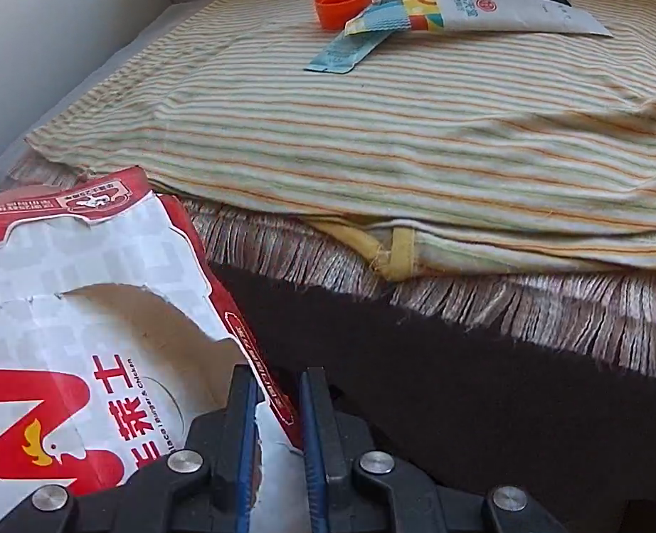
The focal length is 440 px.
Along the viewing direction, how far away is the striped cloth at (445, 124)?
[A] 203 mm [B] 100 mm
[A] 203 mm
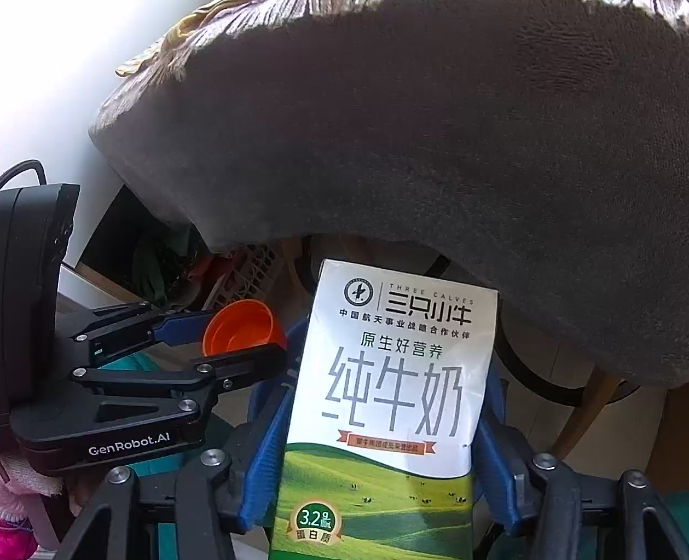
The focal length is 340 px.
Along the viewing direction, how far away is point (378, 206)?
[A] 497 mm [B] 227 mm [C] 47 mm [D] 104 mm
[B] 227 mm
